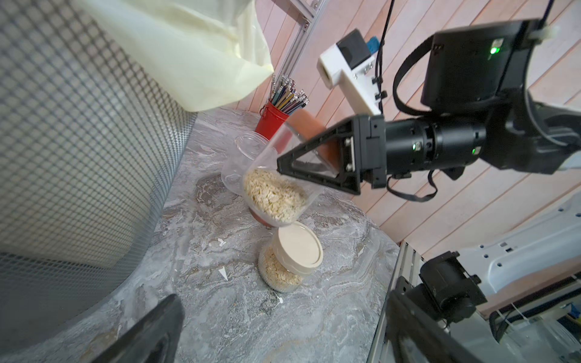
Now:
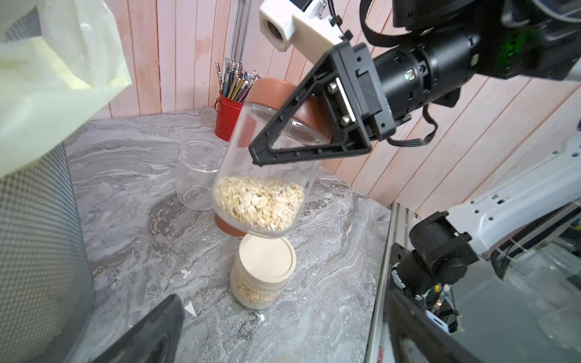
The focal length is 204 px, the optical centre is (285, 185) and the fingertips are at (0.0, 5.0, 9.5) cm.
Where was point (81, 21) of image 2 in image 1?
[253, 23]
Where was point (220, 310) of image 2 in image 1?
[247, 282]
